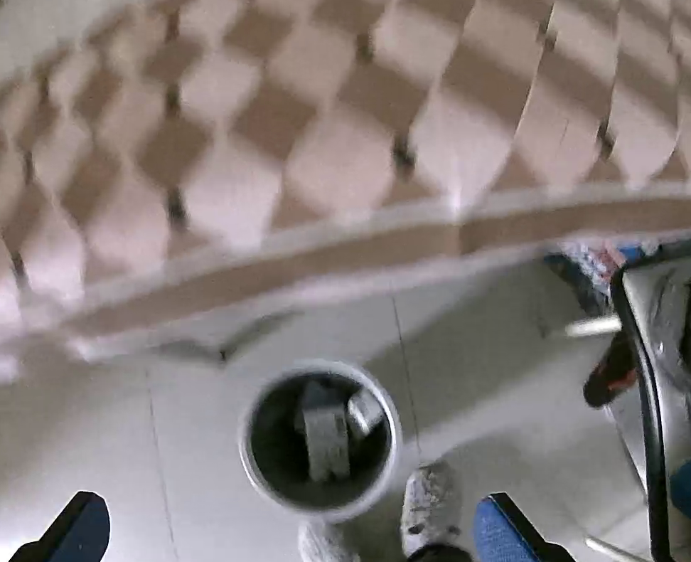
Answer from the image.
pixel <351, 180> z distance from camera	0.229 metres
farther of pixel <561, 129> and pixel <84, 399>	Pixel <84, 399>
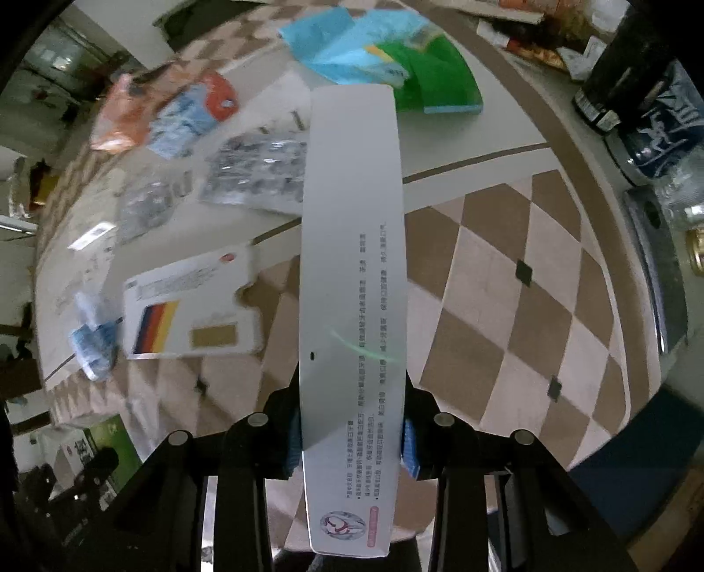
the long white toothpaste box at <352, 273> z distance from camera	0.090 metres
farther of pixel <365, 171> and pixel <285, 166>	Pixel <285, 166>
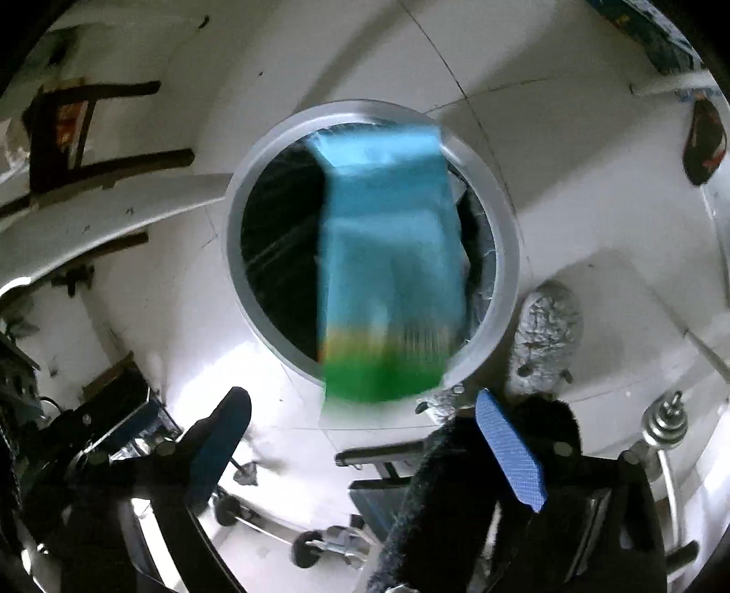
the fluffy grey slipper at <547, 332> z distance from camera	0.381 metres
farther of pixel <143, 205> and pixel <452, 163>	Pixel <143, 205>
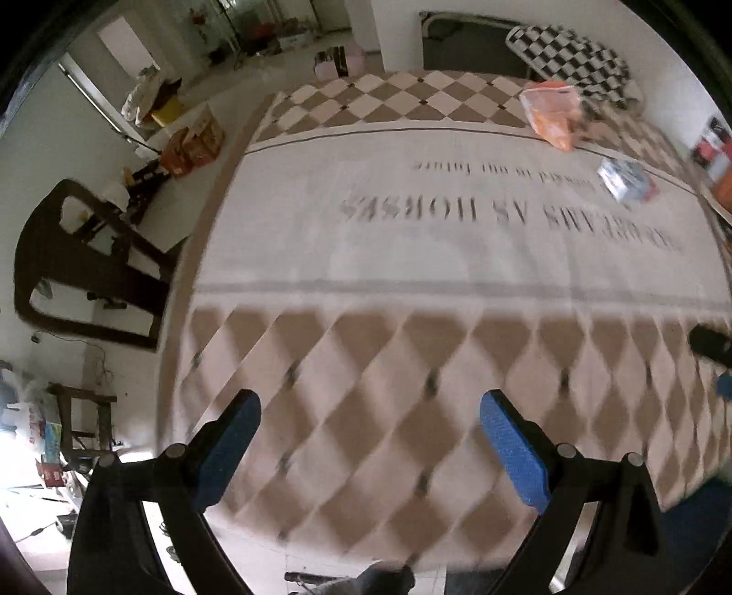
pixel <291, 187> z distance from camera	0.297 metres
farther of pixel <277, 172> and pixel <374, 462>	Pixel <277, 172>
